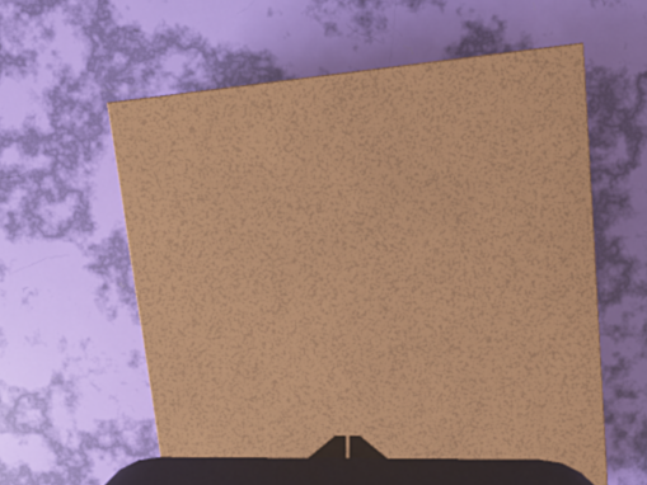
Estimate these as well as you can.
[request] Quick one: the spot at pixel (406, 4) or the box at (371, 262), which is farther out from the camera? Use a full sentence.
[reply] Of the box at (371, 262) and the spot at pixel (406, 4), the one with the larger depth is the spot at pixel (406, 4).
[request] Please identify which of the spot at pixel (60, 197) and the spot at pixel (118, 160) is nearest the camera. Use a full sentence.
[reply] Depth-wise, of the spot at pixel (60, 197) and the spot at pixel (118, 160), the nearer is the spot at pixel (118, 160).
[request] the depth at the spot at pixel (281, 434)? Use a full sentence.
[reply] Measured from the camera, the spot at pixel (281, 434) is 0.203 m away.
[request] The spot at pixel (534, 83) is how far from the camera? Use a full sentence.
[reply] From the viewpoint of this photo, the spot at pixel (534, 83) is 0.186 m away.
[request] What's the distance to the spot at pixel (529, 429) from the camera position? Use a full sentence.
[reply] The scene depth at the spot at pixel (529, 429) is 0.195 m.
